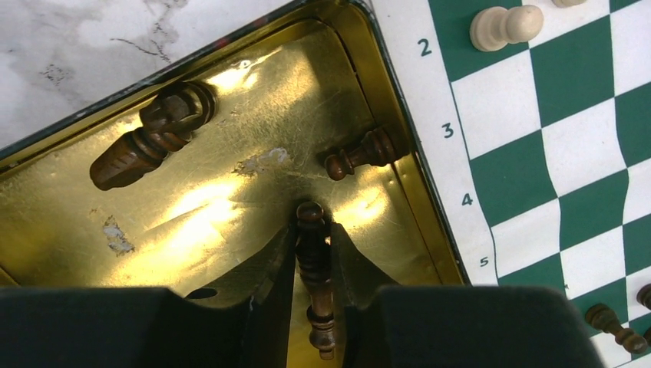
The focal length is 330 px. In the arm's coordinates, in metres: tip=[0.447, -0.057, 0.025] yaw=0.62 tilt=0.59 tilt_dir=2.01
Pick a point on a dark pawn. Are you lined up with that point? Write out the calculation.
Dark pawn: pixel (602, 318)
Where the gripper would land: (312, 229)
Error right in the image ≈ 0.170 m
Error up in the image ≈ -0.067 m
Image right, in the arm's axes = (cos(yaw), sin(yaw)) = (cos(0.62), sin(0.62)) = (0.814, 0.581)
Image up, in the arm's axes = (-sin(yaw), cos(yaw)) = (-0.581, 0.814)
Move = error right × image right + error up × image up = 0.170 × (0.814, 0.581) + (-0.067) × (-0.581, 0.814) = (0.177, 0.044) m
Goal = tip + move = (0.447, -0.057) + (0.177, 0.044) = (0.624, -0.013) m
Distance to move = √(0.177² + 0.044²) = 0.182 m
Lined up (within 0.02 m)? 0.182 ≥ 0.02, so no
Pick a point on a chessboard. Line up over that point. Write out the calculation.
Chessboard: pixel (530, 111)
Where the gripper would land: (312, 229)
Error right in the image ≈ 0.100 m
Error up in the image ≈ 0.052 m
Image right, in the arm's axes = (cos(yaw), sin(yaw)) = (cos(0.62), sin(0.62)) = (0.814, 0.581)
Image up, in the arm's axes = (-sin(yaw), cos(yaw)) = (-0.581, 0.814)
Move = error right × image right + error up × image up = 0.100 × (0.814, 0.581) + 0.052 × (-0.581, 0.814) = (0.051, 0.100) m
Goal = tip + move = (0.447, -0.057) + (0.051, 0.100) = (0.498, 0.043) m
Distance to move = √(0.051² + 0.100²) = 0.112 m
Lined up already (within 0.02 m)? 0.112 ≥ 0.02, so no
